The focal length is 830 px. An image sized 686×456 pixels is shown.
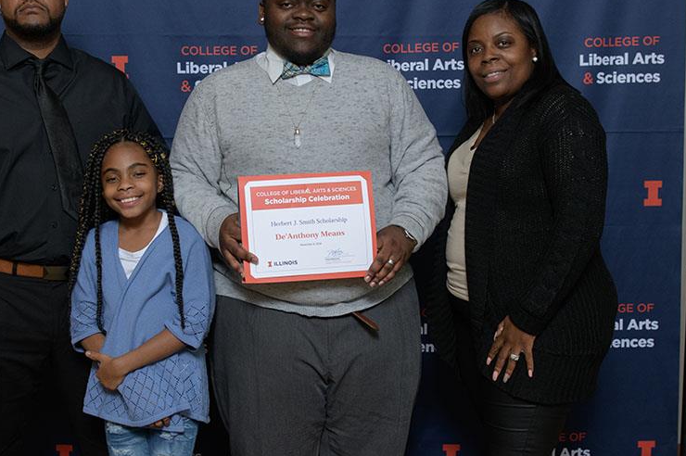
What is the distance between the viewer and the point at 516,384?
196 cm

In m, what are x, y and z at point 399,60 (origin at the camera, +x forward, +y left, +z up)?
(2.76, -0.19, 0.56)

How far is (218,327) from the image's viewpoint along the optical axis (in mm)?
2090

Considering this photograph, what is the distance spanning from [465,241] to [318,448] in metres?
0.64

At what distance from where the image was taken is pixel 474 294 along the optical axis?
2.04 m

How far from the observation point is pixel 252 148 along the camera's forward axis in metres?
1.96

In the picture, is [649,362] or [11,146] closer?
[11,146]

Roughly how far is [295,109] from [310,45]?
154 mm

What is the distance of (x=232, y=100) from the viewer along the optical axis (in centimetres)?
198

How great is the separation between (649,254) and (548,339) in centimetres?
106

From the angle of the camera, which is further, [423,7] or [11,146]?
[423,7]

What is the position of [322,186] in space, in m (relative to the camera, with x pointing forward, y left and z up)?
(1.88, 0.05, 0.09)

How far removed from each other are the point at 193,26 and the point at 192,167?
86cm

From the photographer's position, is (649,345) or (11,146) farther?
(649,345)

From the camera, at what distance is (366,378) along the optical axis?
6.61 feet

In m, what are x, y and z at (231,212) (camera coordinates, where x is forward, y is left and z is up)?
(1.96, 0.27, 0.04)

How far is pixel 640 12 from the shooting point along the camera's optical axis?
2.74 m

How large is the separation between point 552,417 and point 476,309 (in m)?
0.31

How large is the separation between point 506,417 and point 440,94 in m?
1.19

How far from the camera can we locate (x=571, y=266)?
74.0 inches

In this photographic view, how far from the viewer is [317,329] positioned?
198 cm
